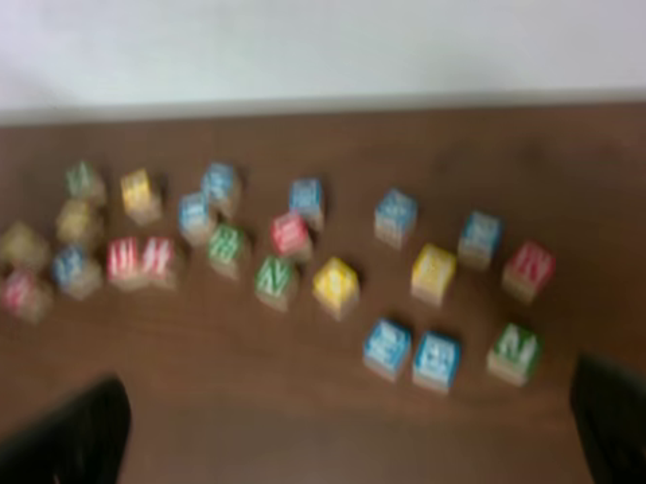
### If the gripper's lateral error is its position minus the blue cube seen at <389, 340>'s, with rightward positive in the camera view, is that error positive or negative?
negative

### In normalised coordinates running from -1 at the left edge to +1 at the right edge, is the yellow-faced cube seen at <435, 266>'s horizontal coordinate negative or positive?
positive

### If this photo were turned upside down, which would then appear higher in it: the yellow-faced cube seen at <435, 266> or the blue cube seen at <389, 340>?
the blue cube

